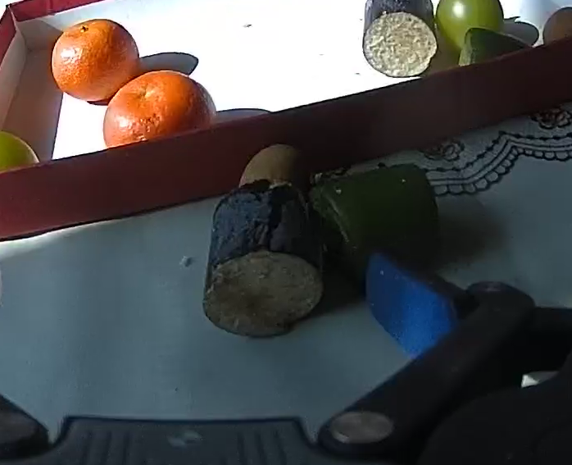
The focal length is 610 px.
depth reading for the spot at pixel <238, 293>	16.9 centimeters.
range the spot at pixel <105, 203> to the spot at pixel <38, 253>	3.2 centimeters.
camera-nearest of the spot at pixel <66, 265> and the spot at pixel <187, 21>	The spot at pixel <66, 265>.
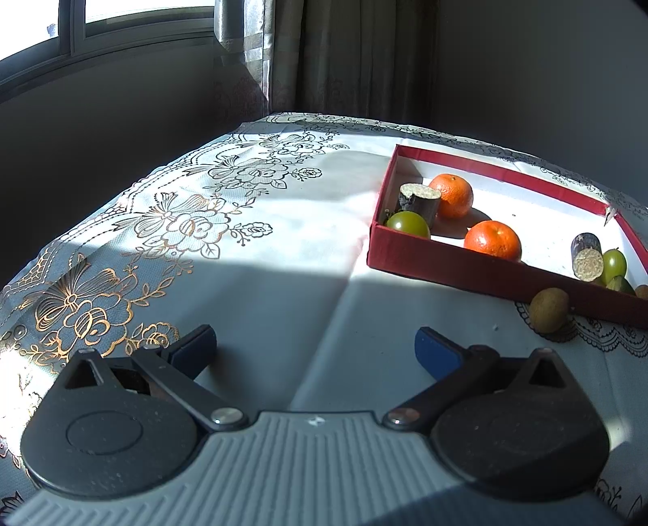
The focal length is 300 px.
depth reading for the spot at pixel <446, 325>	16.2 centimeters.
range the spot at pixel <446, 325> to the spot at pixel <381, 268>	5.8 centimeters.
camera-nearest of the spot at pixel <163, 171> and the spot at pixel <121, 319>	The spot at pixel <121, 319>.
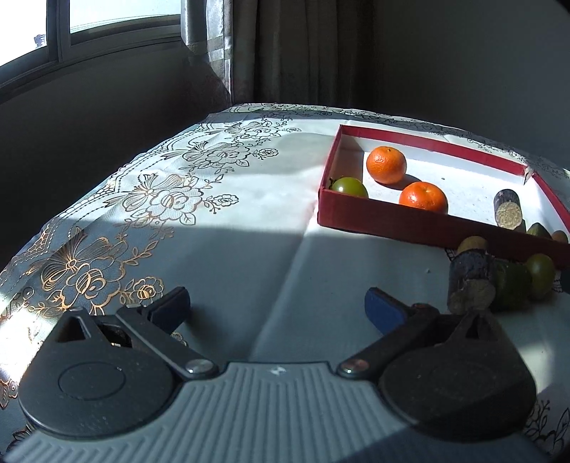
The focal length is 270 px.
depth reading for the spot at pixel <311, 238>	20.1 centimeters.
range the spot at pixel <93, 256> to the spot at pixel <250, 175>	18.0 centimeters.
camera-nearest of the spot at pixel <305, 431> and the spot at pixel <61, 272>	The spot at pixel <305, 431>.
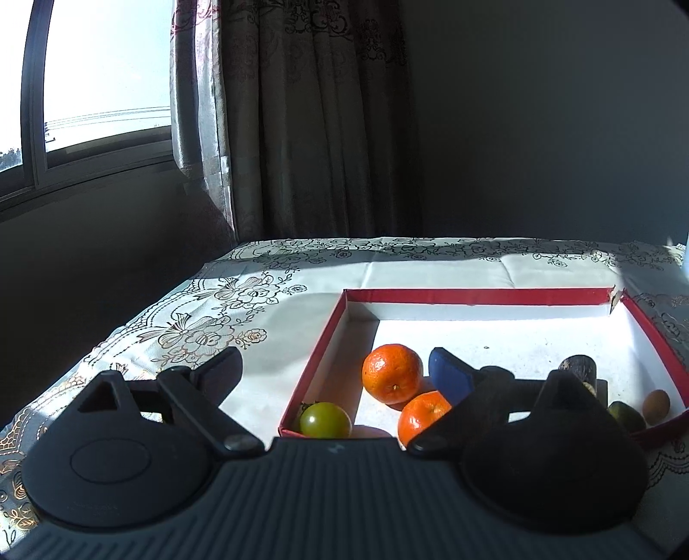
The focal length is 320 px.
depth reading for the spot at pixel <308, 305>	37.1 centimeters.
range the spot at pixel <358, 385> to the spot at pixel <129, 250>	64.2 centimeters.
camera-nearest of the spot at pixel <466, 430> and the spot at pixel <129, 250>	The spot at pixel <466, 430>.
